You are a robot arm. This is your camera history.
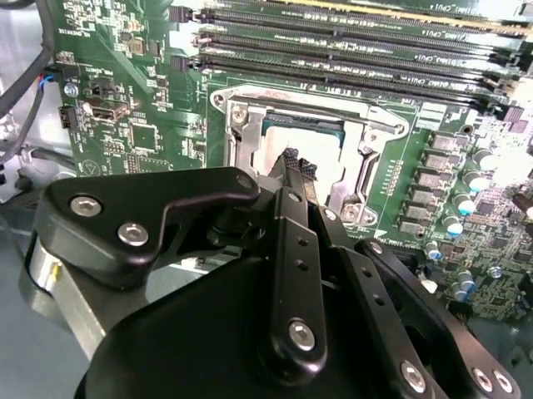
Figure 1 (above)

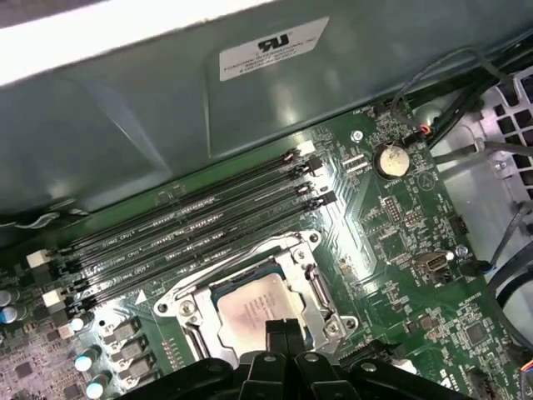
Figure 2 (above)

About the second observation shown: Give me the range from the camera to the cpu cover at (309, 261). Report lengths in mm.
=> 191
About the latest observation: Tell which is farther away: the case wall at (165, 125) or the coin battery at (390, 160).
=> coin battery
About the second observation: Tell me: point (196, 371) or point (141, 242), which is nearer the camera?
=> point (196, 371)
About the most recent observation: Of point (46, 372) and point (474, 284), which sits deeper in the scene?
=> point (474, 284)
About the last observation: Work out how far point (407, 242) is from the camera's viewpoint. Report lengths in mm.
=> 207
